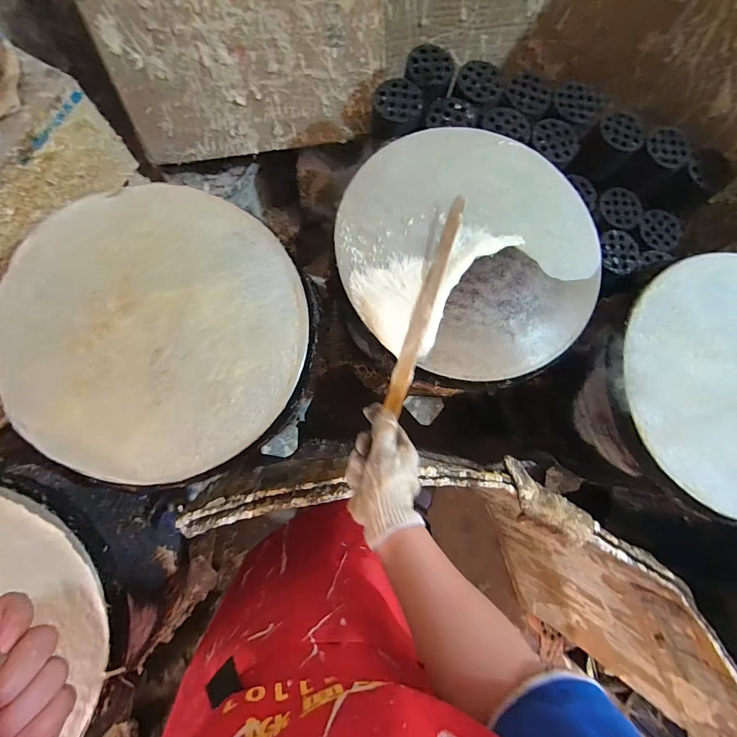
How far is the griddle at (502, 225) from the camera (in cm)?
54.6
